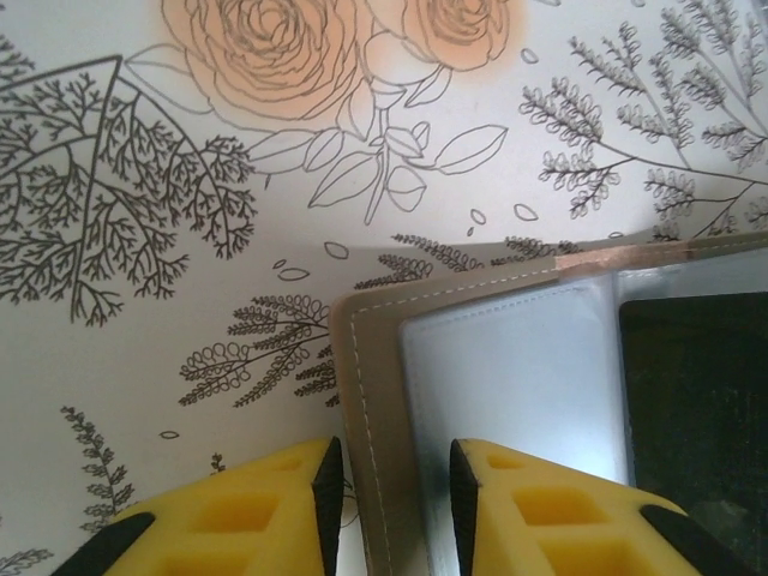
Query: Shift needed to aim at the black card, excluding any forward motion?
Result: 0.069 metres to the right; 0.012 metres up.
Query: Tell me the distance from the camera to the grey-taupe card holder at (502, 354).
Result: 0.102 metres.
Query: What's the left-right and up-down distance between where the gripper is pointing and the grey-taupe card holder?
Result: 0.023 metres to the right; 0.014 metres up.
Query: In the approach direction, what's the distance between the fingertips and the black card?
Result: 0.021 metres.
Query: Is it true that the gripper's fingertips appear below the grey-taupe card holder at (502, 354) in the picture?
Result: Yes.
